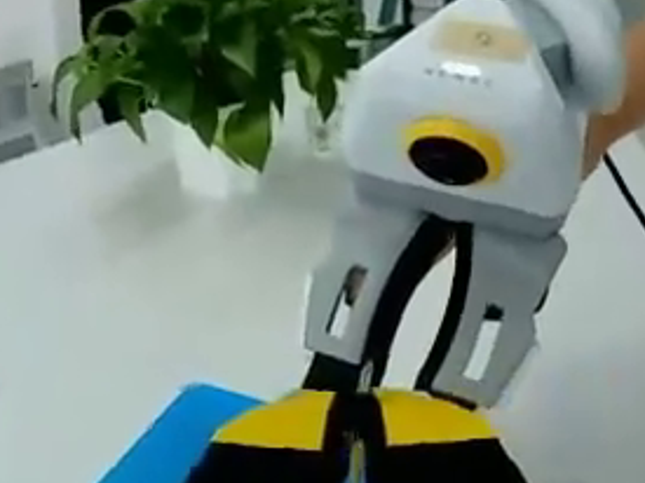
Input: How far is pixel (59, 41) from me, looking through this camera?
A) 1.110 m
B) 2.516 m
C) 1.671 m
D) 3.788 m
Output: B)
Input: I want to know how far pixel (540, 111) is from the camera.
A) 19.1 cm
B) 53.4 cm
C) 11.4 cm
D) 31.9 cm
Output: C)
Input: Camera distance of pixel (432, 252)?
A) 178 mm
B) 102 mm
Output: A)
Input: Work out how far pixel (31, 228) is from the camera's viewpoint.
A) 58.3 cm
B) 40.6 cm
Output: A)
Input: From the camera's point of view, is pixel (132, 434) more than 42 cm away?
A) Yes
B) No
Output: B)
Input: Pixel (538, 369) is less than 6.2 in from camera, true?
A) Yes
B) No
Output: B)
